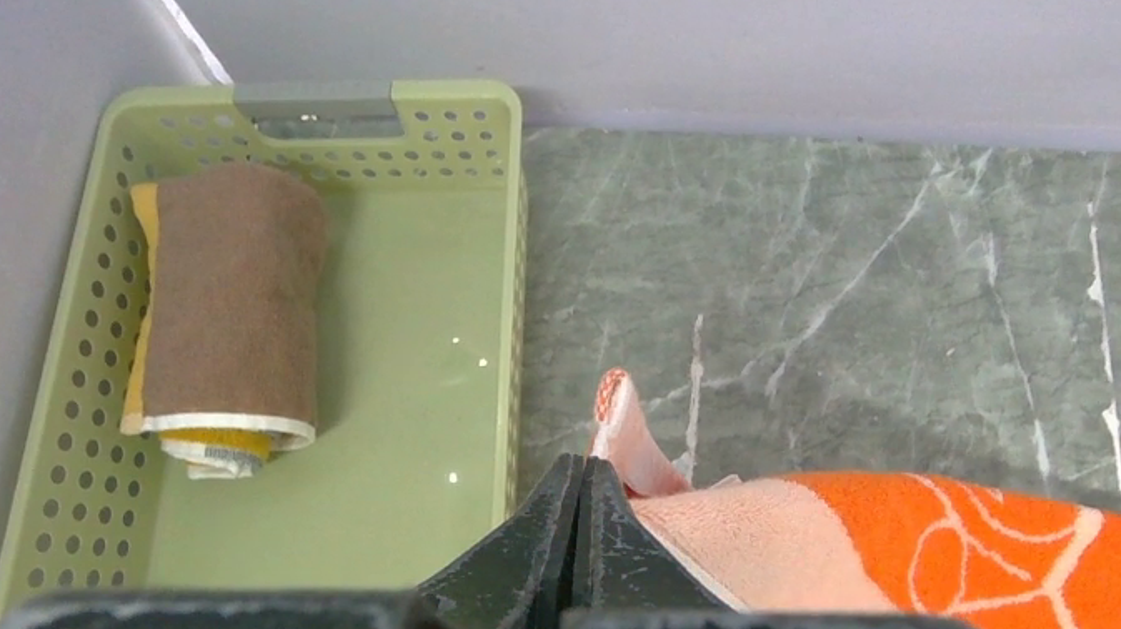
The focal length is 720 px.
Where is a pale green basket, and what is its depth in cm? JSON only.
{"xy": [360, 510], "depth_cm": 37.8}
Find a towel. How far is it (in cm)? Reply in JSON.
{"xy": [232, 222], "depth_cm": 33.7}
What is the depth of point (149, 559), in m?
0.371
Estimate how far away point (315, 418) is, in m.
0.362
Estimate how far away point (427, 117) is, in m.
0.363
